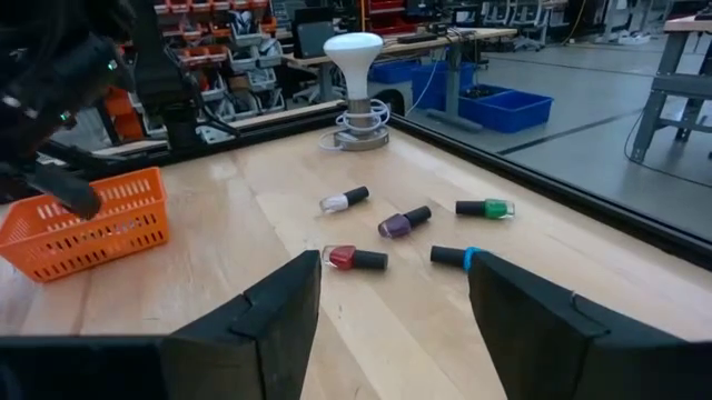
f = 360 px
If I exchange the positions of the dark cap at column 367, row 260 and the green bottle at column 493, row 209, which way does the green bottle at column 493, row 209 travel in this photo, right or left? Left.
Sliding the green bottle at column 493, row 209 toward the dark cap at column 367, row 260? Push it right or left, as the camera sees it? Left.
